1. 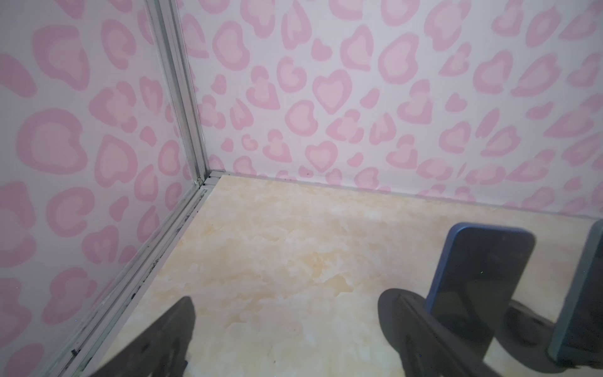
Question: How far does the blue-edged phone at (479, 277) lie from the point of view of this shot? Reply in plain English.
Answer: That's 18.8 centimetres.

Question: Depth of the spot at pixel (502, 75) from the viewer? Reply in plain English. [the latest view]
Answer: The depth is 36.0 centimetres.

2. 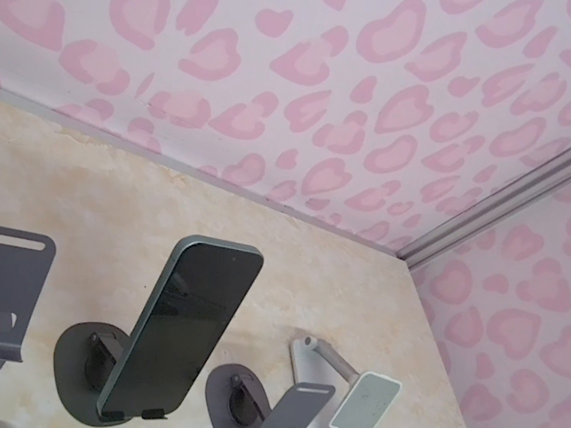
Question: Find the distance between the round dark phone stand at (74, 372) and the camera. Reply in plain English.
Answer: 36.7 centimetres.

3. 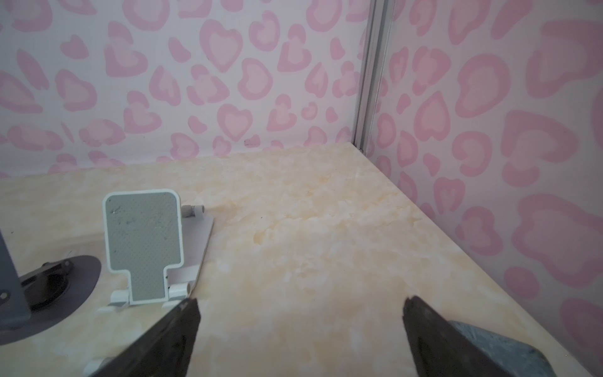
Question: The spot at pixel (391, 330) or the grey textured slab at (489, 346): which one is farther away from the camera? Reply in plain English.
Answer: The spot at pixel (391, 330) is further.

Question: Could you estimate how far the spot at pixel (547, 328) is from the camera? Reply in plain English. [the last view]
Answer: Approximately 23.4 centimetres.

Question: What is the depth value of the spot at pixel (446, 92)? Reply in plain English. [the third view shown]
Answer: Estimated at 32.0 centimetres.

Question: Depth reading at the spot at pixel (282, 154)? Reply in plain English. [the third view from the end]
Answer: Approximately 49.5 centimetres.

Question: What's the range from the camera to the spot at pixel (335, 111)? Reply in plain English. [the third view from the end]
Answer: About 42.7 centimetres.

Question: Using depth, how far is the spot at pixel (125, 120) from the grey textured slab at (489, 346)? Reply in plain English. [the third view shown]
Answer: My estimate is 58.5 centimetres.

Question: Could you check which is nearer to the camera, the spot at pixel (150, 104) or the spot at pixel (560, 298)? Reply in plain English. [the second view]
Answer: I'd say the spot at pixel (150, 104).

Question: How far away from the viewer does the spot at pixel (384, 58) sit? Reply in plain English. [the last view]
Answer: Estimated at 43.2 centimetres.

